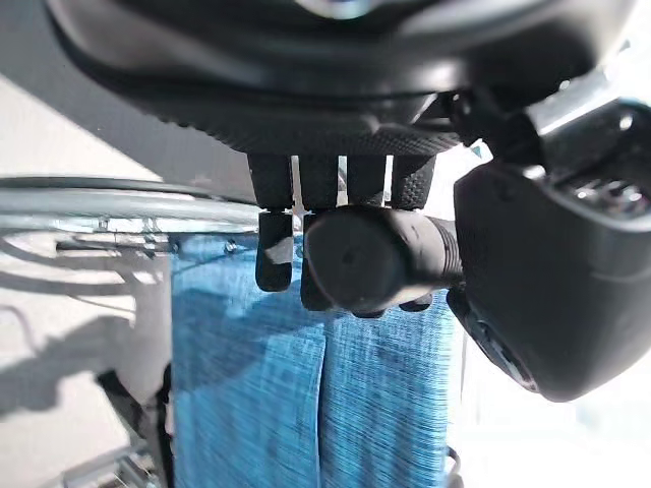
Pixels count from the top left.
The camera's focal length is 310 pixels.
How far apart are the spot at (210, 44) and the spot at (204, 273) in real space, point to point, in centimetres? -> 37.4 centimetres
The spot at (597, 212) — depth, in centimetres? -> 4.9 centimetres
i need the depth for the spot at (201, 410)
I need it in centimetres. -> 39.1 centimetres
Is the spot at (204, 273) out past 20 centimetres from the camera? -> yep
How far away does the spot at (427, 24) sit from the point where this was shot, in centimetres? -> 4.3 centimetres
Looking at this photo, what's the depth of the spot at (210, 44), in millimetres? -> 45 millimetres
